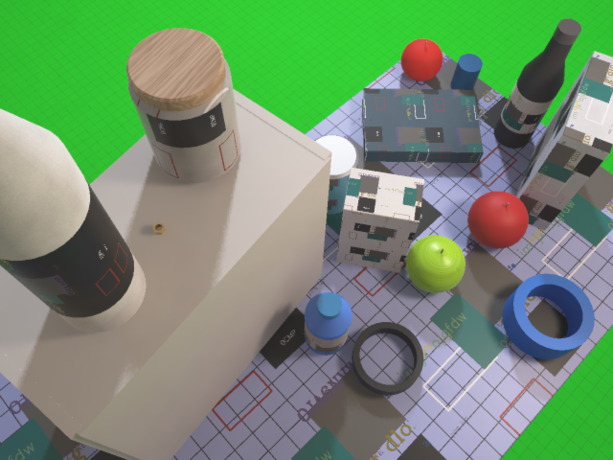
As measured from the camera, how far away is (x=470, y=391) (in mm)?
766

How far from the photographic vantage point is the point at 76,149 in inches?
78.41

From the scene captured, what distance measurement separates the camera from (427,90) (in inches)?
37.77

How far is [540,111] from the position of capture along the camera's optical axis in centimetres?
85.9

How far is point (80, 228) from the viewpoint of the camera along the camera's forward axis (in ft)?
1.19

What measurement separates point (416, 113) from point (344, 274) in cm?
29.9

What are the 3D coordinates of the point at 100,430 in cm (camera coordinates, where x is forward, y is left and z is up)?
(47.6, 17.0, -16.6)

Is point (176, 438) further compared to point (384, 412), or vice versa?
point (384, 412)

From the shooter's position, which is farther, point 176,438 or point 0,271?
point 176,438

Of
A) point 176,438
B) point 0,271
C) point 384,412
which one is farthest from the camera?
point 384,412

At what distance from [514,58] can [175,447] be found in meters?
1.99

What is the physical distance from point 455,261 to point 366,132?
0.27 metres

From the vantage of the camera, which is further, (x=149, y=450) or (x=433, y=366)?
(x=433, y=366)

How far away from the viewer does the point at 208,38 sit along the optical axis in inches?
18.55

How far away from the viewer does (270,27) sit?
2.26 m

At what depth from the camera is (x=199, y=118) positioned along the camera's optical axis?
0.46m

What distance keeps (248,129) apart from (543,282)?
0.47 m

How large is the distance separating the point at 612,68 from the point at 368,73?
1.47m

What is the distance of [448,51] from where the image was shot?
220.9 cm

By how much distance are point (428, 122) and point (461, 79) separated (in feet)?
0.34

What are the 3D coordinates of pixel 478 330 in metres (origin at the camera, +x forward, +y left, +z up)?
(0.804, -0.240, -0.139)

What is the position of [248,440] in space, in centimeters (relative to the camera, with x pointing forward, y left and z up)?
(73.6, 7.4, -26.8)

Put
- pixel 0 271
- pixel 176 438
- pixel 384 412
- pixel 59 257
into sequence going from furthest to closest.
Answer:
pixel 384 412
pixel 176 438
pixel 0 271
pixel 59 257
